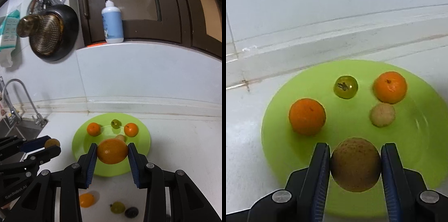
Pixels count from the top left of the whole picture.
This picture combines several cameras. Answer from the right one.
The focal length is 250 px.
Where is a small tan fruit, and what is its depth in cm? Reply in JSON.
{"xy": [382, 114], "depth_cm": 27.6}
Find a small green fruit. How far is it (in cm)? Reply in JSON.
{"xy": [345, 86], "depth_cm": 30.4}
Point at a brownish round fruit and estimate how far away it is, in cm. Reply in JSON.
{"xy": [356, 164], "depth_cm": 10.9}
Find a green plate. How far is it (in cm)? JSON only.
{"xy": [423, 152], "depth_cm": 25.5}
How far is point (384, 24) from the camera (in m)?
0.388
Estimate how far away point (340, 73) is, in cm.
33.6
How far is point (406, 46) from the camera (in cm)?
42.4
